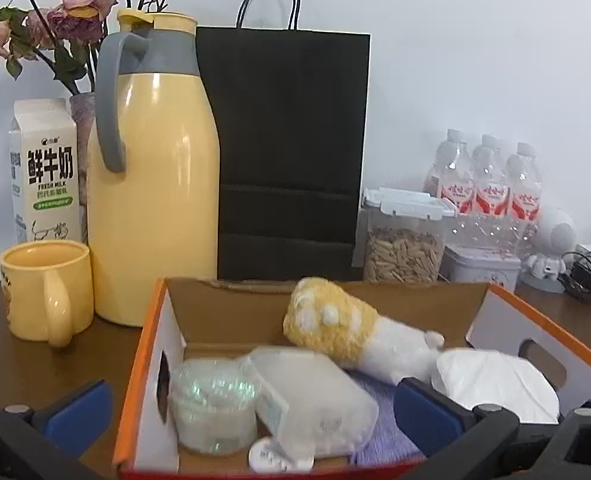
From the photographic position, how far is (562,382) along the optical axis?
300 mm

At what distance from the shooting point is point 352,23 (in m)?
0.59

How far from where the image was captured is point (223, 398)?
246 mm

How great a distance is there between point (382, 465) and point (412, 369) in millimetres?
155

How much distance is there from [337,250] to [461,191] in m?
0.22

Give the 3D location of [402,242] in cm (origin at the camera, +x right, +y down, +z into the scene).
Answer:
(13.4, 0.3, 54.2)

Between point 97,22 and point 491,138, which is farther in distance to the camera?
point 491,138

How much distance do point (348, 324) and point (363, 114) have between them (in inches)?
11.45

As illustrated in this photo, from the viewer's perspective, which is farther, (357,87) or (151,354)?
(357,87)

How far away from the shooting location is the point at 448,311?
423 mm

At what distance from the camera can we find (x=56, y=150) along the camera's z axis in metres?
0.46

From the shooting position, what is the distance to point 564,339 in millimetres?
312

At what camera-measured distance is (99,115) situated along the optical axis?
1.090ft

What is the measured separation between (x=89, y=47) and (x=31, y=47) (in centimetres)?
7.7

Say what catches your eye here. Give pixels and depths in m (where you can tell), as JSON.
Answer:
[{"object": "yellow mug", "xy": [47, 289], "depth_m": 0.329}, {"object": "clear round container", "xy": [213, 405]}, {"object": "black paper bag", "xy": [290, 156], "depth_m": 0.531}, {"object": "open cardboard box", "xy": [559, 337], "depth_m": 0.317}, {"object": "frosted plastic case", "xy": [311, 399], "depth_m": 0.254}, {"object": "yellow-and-white plush toy", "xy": [352, 334], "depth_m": 0.324}]

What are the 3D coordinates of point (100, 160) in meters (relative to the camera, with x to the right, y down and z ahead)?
(-0.178, -0.077, 0.377)

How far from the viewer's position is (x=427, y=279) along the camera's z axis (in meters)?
0.55

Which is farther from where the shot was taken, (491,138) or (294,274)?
(491,138)
